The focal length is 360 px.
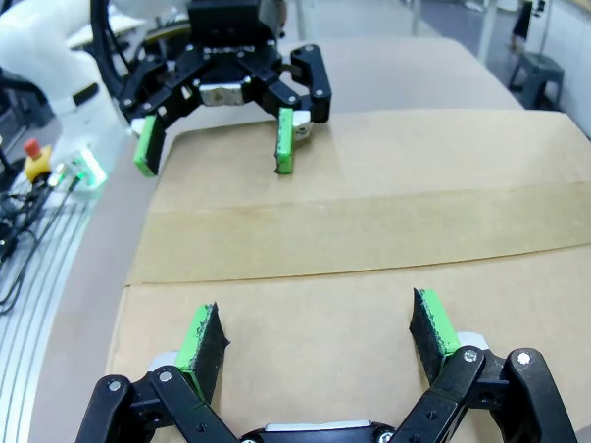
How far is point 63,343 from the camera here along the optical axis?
0.273m

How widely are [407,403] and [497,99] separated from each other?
20.24 inches

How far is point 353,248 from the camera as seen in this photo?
0.167m

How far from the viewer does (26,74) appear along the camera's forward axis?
1.358 ft

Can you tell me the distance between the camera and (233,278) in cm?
16.1

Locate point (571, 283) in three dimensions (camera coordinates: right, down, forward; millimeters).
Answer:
(134, 30, 135)

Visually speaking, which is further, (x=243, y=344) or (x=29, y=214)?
(x=29, y=214)

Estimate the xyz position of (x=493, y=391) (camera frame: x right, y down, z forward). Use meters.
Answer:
(0.055, 0.048, 0.081)

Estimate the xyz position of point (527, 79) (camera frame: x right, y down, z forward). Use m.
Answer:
(1.351, -0.833, 1.659)

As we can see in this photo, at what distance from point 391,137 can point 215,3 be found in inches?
6.08

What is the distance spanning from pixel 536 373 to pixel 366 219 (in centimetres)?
11.6

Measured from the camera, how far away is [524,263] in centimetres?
14.8

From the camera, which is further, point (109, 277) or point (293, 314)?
point (109, 277)

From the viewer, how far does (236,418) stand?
4.59 inches

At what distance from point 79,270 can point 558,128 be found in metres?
0.468

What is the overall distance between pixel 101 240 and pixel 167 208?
0.210 metres

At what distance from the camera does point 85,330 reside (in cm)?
28.2

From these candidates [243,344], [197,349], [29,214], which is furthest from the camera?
[29,214]

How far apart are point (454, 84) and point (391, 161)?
0.397 m

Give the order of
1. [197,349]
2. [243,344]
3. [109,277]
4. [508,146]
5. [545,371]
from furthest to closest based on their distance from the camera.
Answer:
[109,277]
[508,146]
[243,344]
[197,349]
[545,371]

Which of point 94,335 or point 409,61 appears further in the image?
point 409,61

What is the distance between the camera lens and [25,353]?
16.02 inches

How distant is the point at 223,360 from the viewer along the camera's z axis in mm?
133
